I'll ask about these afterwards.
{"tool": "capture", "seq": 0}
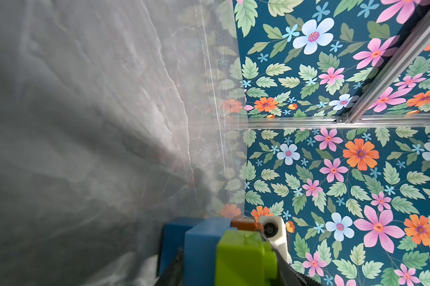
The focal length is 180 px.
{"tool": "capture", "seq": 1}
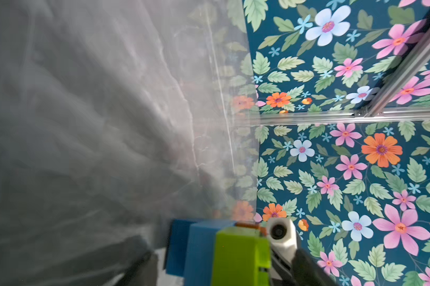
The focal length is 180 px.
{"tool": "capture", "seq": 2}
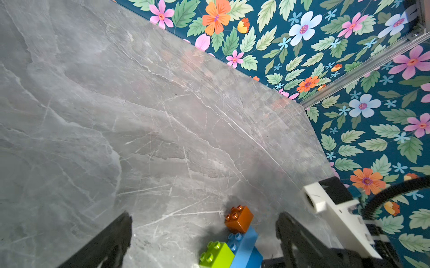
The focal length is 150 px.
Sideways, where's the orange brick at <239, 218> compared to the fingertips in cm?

right by 4.6 centimeters

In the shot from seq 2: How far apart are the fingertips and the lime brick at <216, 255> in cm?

12.1 centimeters

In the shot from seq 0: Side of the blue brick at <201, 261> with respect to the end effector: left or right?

left

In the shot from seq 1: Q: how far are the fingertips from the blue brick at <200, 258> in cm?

1.5 centimeters

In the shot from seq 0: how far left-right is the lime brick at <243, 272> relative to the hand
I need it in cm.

right by 0.6 centimeters

